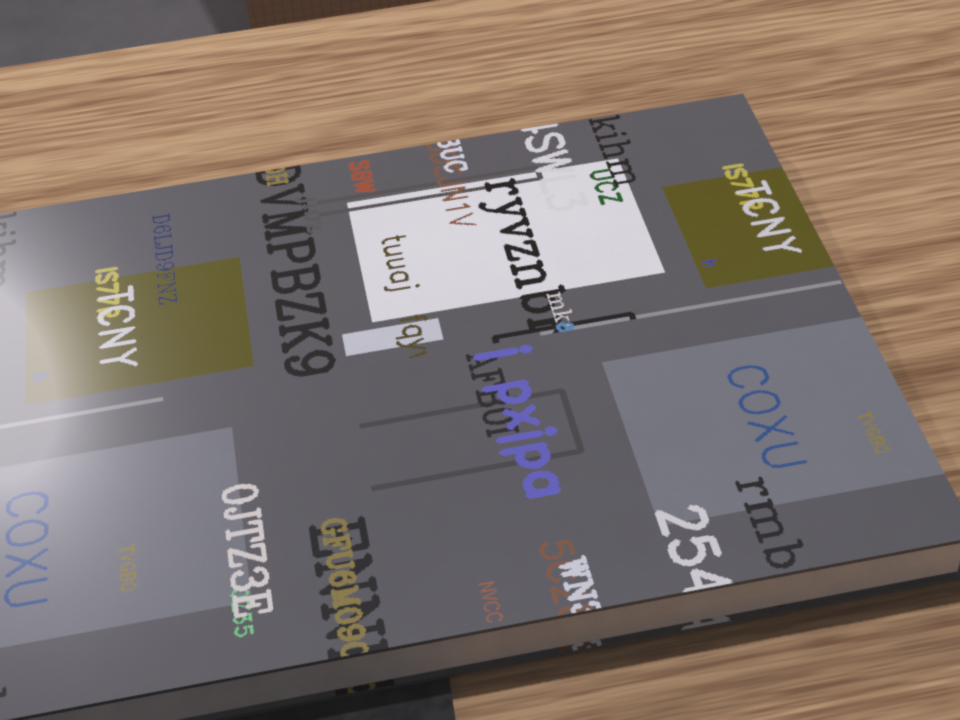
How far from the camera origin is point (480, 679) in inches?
13.20

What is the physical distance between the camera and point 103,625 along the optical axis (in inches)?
13.09

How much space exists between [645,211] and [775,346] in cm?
5.6

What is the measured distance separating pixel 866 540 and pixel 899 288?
9.5cm

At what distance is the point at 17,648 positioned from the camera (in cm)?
33.0

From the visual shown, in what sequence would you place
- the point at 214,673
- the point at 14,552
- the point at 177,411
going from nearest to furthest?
the point at 214,673 < the point at 14,552 < the point at 177,411

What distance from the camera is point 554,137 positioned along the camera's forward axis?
439 mm

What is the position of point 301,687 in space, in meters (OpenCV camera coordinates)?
(-0.035, 0.063, 0.330)

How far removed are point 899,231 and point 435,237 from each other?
0.382 feet

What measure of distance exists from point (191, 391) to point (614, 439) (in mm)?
95

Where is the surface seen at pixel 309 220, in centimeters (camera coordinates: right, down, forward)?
(-4.2, -3.4, 42.0)

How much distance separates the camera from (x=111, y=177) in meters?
0.463

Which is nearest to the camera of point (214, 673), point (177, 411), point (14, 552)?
point (214, 673)

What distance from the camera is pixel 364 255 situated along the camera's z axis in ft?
1.343

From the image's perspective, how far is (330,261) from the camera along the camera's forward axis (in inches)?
16.08

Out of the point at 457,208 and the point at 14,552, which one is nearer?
the point at 14,552

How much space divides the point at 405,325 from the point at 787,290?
3.47 inches

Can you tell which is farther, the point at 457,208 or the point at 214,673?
the point at 457,208

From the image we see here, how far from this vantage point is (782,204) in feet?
1.357

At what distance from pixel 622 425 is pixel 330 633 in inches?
3.11

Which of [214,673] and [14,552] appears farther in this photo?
[14,552]

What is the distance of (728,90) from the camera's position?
47.4cm

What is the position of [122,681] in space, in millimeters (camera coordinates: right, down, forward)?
(-68, 61, 322)
